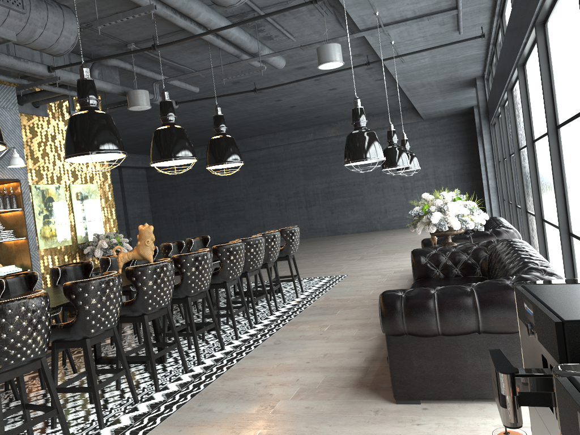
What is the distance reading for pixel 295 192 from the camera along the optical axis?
20.1m

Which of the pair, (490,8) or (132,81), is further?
(132,81)

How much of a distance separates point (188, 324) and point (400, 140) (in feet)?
48.0

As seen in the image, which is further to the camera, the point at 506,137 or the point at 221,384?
the point at 506,137

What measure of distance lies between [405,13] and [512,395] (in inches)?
268

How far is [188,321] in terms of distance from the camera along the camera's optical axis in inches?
216

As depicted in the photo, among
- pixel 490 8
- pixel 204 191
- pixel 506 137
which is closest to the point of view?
pixel 490 8

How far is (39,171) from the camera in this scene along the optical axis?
27.7 ft

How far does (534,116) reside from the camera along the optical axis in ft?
17.5

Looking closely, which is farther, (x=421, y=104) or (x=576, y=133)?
(x=421, y=104)

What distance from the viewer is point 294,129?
19735 mm

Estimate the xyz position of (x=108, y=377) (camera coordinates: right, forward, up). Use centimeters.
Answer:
(-176, 488, -160)

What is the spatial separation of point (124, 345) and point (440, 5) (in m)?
5.97

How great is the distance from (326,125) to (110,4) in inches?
524

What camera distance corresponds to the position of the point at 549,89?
4.10 meters

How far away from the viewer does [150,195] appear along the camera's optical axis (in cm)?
2232

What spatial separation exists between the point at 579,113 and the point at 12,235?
7.47m

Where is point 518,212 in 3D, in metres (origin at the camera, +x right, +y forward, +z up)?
(3.84, 8.43, 0.01)

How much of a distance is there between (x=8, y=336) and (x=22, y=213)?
5307 mm

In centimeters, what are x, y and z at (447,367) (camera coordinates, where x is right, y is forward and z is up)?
(104, 331, -102)

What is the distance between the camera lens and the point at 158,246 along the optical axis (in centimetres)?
2235

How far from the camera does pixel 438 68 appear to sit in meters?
10.3

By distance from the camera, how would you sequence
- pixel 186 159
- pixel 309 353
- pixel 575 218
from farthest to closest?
pixel 186 159
pixel 309 353
pixel 575 218
